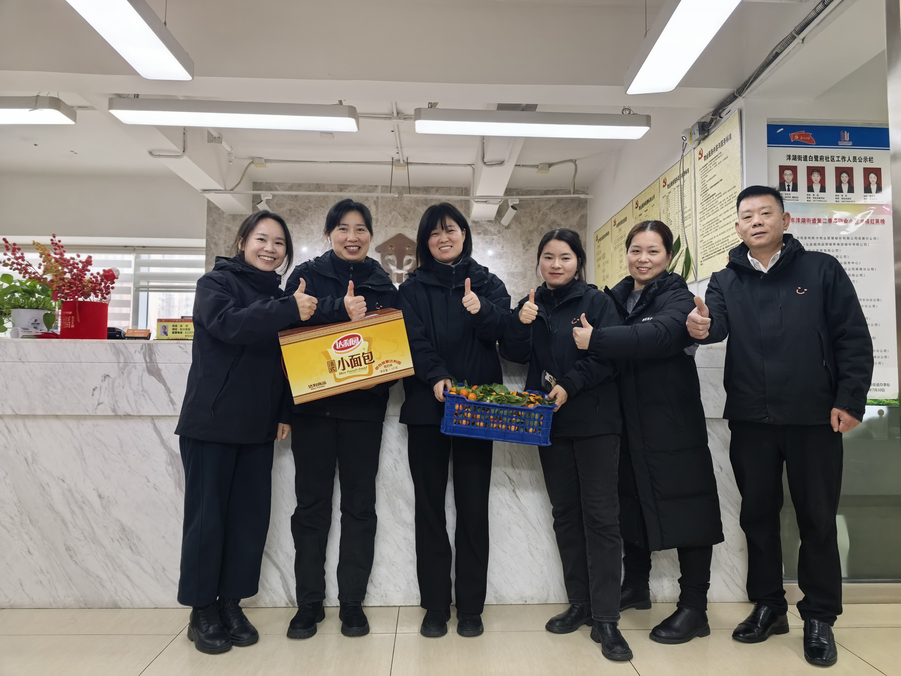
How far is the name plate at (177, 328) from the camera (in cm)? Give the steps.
Endpoints: (155, 329), (193, 329)
Actual size ≈ 16.7 cm
Apparent size = 193 − 155 = 38 px
Focal length ≈ 620 px
Distance from the camera = focal length × actual size / apparent size = 620 × 16.7 / 38 = 272.5 cm
